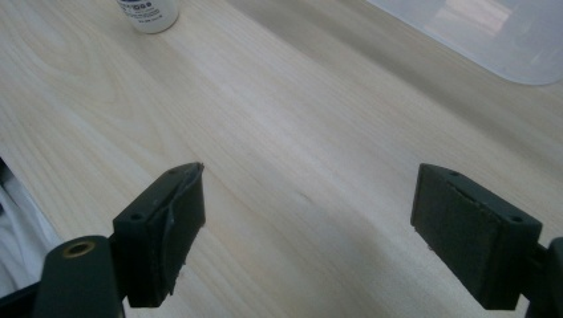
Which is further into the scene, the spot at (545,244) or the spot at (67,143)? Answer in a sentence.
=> My answer is the spot at (67,143).
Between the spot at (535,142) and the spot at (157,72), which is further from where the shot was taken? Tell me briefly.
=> Probably the spot at (157,72).
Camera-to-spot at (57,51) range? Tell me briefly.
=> 180 mm, roughly.
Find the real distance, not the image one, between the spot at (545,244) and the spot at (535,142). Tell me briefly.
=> Around 50 mm, point to point.
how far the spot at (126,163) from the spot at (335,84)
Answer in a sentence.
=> It comes to 119 mm.
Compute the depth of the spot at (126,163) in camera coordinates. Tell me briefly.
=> Roughly 150 mm.
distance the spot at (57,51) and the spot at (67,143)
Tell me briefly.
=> Best guess: 69 mm.
